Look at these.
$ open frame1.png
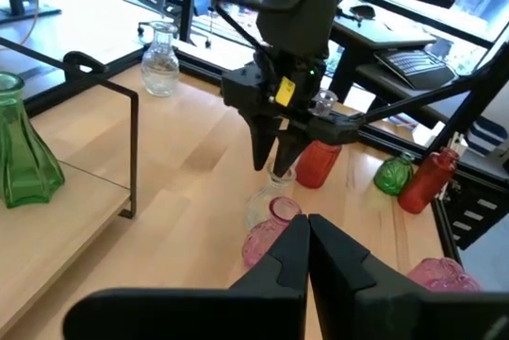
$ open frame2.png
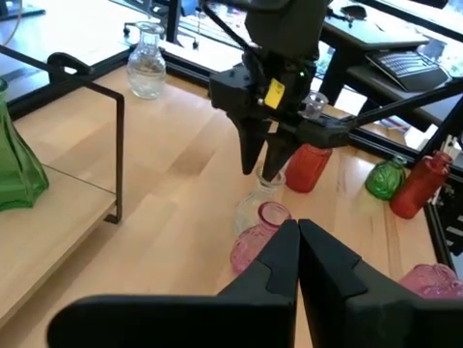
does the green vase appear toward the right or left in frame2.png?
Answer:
left
